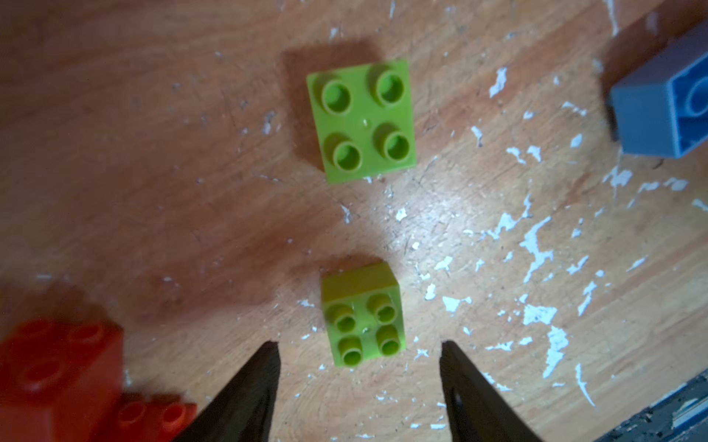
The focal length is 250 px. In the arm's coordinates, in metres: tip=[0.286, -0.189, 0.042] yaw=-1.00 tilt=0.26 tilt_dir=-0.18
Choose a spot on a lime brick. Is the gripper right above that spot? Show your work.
Lime brick: pixel (360, 97)
Spot straight below the gripper: (355, 342)
Error right in the image ≈ 0.002 m
Error up in the image ≈ 0.087 m
Image right, in the arm's axes = (cos(yaw), sin(yaw)) = (cos(-1.00), sin(-1.00)) = (0.540, -0.841)
Image up, in the arm's axes = (-sin(yaw), cos(yaw)) = (0.841, 0.540)
Move = error right × image right + error up × image up = 0.002 × (0.540, -0.841) + 0.087 × (0.841, 0.540) = (0.074, 0.045) m
New position = tip + move = (0.286, -0.189) + (0.074, 0.045) = (0.360, -0.144) m
Distance to move = √(0.074² + 0.045²) = 0.087 m
Lined up (within 0.02 m)? 0.087 ≥ 0.02, so no
